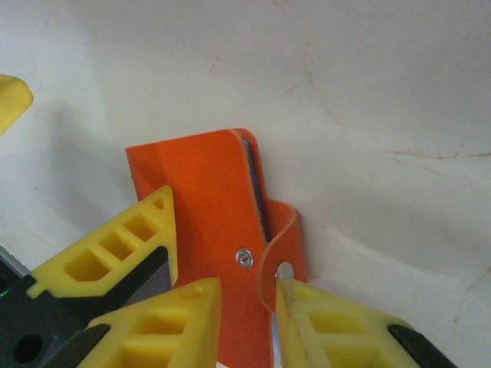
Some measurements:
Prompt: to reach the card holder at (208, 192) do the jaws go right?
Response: no

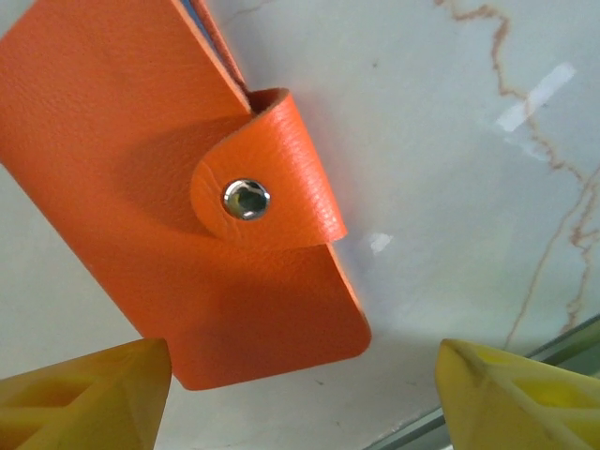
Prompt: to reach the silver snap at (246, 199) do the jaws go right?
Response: no

